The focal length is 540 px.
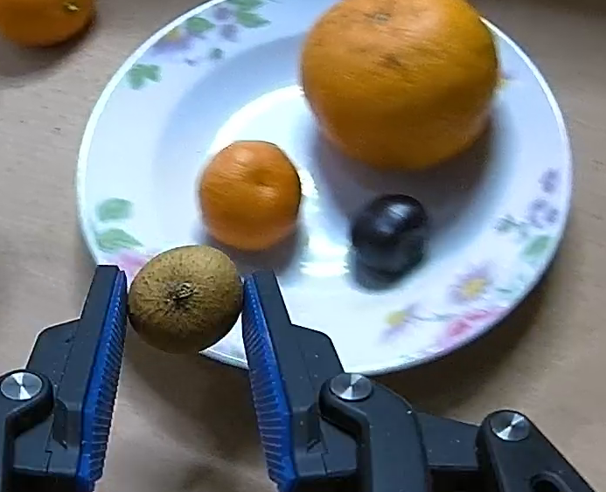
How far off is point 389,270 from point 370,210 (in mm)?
21

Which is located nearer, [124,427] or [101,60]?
[124,427]

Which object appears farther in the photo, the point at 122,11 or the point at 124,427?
the point at 122,11

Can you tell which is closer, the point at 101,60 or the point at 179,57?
the point at 179,57

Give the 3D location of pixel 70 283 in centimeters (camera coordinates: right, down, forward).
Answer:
(-8.9, 1.7, 19.7)

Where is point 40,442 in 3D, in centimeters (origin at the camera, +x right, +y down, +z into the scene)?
(-3.7, 3.1, 7.0)

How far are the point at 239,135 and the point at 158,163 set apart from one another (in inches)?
1.47

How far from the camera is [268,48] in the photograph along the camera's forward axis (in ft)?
0.756

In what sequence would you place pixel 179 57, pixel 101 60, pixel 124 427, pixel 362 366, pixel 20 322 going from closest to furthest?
pixel 362 366, pixel 124 427, pixel 20 322, pixel 179 57, pixel 101 60

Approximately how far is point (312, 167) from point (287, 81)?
46 millimetres

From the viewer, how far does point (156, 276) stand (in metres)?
0.123

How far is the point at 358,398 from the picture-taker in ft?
0.278

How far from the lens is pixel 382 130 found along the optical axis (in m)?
0.171

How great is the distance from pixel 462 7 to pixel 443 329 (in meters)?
0.105

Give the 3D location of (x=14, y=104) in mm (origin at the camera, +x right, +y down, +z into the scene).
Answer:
(-152, -73, 250)

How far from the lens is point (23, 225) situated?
0.212 m

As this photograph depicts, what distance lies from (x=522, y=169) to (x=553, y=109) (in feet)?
0.086

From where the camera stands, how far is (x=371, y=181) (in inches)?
8.08

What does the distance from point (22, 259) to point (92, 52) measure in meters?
0.128

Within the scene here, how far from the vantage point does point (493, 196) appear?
18.6 centimetres

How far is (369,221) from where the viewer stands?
6.97 inches

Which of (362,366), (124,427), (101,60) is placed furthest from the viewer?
(101,60)

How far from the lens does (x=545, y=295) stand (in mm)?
179
